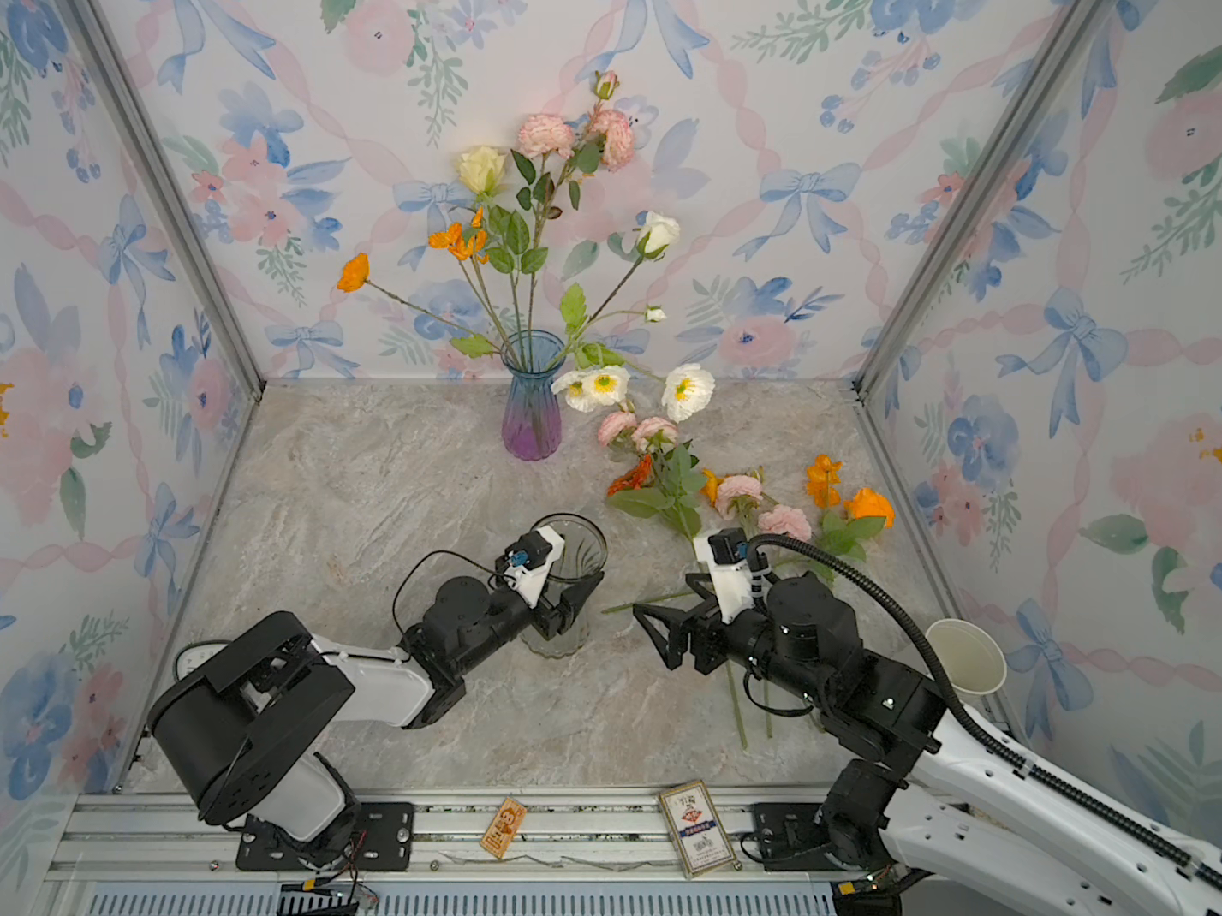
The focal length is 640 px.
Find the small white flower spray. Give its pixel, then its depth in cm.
(602, 375), 68.4 cm
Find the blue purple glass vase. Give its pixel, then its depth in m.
(533, 413), 1.051 m
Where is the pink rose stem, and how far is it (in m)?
(549, 151), 0.854 m
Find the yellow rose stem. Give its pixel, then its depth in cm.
(482, 170), 89.2 cm
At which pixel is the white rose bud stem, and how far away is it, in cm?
(658, 232), 83.6 cm
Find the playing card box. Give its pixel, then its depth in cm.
(700, 840), 74.0 cm
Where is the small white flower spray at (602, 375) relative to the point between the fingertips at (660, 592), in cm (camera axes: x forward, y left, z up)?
-7.2, 7.8, 24.9
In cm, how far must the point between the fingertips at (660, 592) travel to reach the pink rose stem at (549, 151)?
58.9
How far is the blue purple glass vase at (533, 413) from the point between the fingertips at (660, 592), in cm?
40.0
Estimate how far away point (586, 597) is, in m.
0.784
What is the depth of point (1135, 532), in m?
0.713
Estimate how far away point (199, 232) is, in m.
1.015
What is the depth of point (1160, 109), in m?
0.695
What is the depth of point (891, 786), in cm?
65.7
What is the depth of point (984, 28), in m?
0.804
